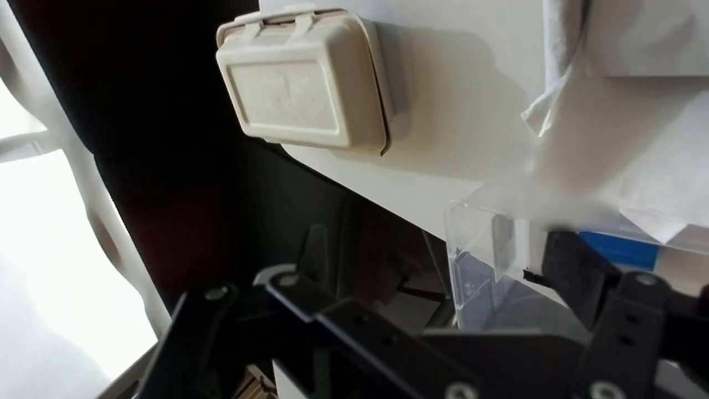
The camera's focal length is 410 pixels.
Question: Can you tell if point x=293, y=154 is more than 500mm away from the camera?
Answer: yes

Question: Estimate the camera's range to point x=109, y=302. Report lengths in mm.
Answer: 1564mm

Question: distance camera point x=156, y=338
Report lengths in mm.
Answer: 1883mm

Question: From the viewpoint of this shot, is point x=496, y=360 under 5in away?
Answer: yes

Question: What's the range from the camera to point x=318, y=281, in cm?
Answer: 12.9cm

